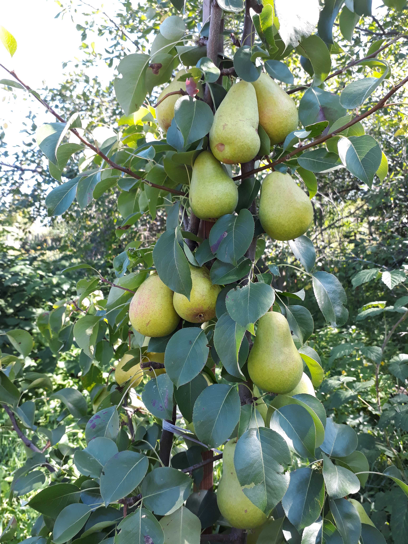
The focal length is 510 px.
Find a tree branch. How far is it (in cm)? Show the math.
Position in the image: (202, 463)
Edges: (181, 471), (222, 455)
Span in pixels = sqrt((222 - 181)**2 + (471 - 455)**2) = 44 px
Actual span ~ 5.3 cm
Depth = focal length * actual span / span in pixels = 510 * 5.3 / 44 = 61.4 cm
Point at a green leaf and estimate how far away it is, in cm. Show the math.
Position in the image: (262, 467)
Edges: (258, 428), (267, 515)
Span in pixels = sqrt((267 - 258)**2 + (515 - 428)**2) = 87 px
Actual span ~ 8.4 cm
Depth = focal length * actual span / span in pixels = 510 * 8.4 / 87 = 49.2 cm
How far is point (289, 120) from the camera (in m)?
0.584
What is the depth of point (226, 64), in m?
0.608
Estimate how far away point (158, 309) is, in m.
0.591
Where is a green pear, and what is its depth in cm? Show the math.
Position in the image: (236, 495)
Edges: (225, 444), (246, 528)
Span in pixels = sqrt((246 - 225)**2 + (528 - 444)**2) = 87 px
Actual span ~ 9.5 cm
Depth = focal length * actual span / span in pixels = 510 * 9.5 / 87 = 55.7 cm
